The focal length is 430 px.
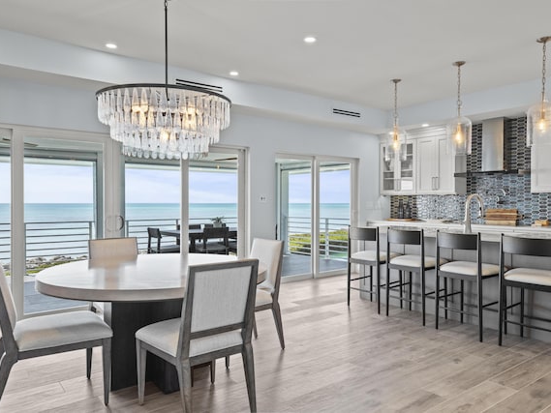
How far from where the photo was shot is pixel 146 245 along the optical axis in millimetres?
5049

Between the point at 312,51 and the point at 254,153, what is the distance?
1.93 m

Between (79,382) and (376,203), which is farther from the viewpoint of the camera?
(376,203)

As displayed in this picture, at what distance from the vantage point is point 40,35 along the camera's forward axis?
150 inches

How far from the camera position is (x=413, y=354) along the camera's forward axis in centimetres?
330

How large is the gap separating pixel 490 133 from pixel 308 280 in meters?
3.34

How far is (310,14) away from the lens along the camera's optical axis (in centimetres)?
335

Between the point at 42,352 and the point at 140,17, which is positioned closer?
the point at 42,352

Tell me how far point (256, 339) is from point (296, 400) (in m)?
1.15

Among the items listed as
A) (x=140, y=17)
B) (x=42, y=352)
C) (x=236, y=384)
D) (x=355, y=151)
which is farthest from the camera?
(x=355, y=151)

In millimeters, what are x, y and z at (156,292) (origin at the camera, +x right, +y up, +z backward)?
(-623, -452, -2255)

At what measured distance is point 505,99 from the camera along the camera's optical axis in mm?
5333

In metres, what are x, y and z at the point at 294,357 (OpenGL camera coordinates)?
(0.15, -1.16, -3.26)

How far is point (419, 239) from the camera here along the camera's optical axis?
4187 millimetres

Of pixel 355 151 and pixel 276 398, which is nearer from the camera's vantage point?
pixel 276 398

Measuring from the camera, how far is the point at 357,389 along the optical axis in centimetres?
270

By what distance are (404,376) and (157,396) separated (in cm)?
162

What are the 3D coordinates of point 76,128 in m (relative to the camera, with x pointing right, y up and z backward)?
(-2.06, 0.82, -4.50)

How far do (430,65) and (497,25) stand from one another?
1064mm

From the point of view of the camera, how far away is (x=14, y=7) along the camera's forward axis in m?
3.26

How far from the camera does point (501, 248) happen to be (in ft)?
11.2

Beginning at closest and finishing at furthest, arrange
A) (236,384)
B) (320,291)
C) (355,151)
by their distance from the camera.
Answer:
(236,384)
(320,291)
(355,151)

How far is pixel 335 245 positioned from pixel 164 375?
14.8 ft
